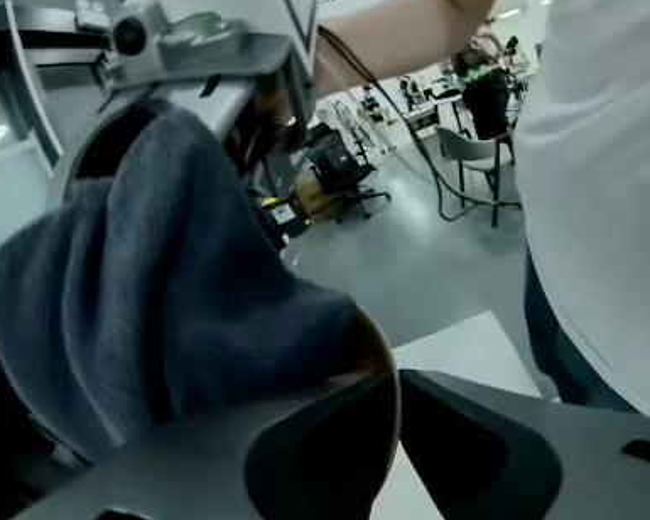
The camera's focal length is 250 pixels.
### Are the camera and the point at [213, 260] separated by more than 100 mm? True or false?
False

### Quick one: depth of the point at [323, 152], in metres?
About 2.785 m

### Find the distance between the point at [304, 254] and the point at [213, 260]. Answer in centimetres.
About 278.6 cm

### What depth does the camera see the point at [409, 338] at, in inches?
About 56.6 in

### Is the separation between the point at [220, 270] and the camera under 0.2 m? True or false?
True

